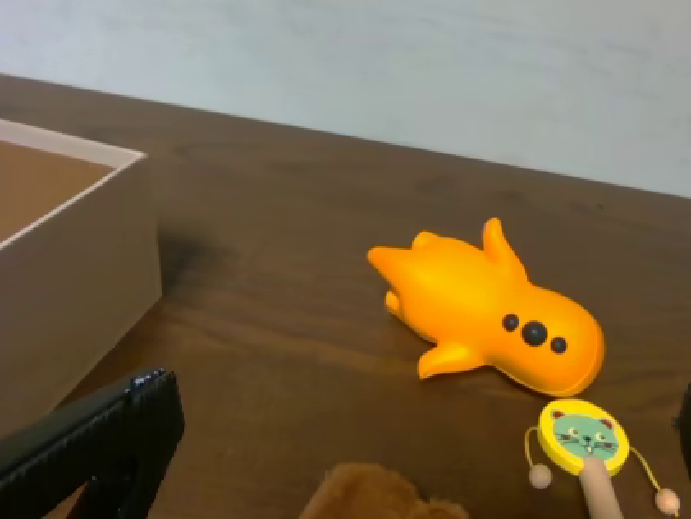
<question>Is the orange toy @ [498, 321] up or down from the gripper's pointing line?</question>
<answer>down</answer>
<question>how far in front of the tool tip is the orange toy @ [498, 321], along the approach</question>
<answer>0.181 m</answer>
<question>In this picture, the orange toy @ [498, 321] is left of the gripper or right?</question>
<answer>right</answer>
